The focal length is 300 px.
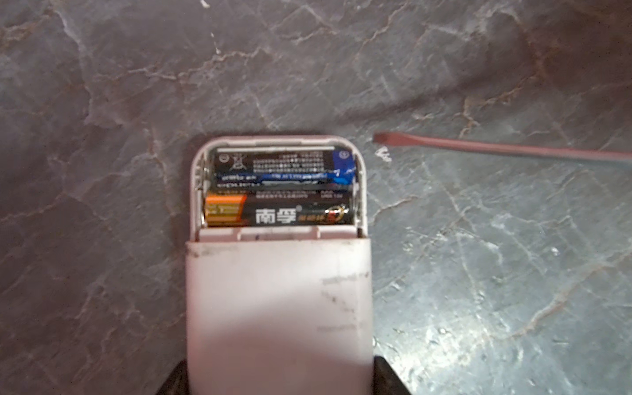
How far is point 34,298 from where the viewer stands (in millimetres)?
87

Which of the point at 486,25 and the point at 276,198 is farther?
the point at 486,25

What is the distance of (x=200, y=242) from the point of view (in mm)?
83

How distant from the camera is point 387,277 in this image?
10.5cm

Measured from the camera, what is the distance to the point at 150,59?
0.099 metres

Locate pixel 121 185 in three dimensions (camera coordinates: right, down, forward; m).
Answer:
(-0.066, -0.004, 0.094)

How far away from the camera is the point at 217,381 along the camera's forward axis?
0.078m

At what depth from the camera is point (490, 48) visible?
0.382 ft

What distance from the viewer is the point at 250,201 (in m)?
0.087

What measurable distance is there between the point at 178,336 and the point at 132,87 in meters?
0.080

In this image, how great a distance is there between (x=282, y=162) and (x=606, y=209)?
115 millimetres

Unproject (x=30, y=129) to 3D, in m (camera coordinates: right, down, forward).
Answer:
(-0.097, -0.022, 0.091)

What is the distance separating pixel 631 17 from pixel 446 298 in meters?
0.117

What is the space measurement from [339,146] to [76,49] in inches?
3.77

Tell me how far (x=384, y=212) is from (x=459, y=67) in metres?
0.056

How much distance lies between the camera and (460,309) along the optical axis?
0.107 meters

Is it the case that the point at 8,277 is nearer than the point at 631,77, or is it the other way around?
the point at 8,277

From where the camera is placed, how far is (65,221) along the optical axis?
90mm

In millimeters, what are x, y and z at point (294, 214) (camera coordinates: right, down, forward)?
(-7, 5, 89)

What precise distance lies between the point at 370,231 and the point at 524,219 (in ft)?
0.176

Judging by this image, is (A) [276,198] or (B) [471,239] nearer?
(A) [276,198]
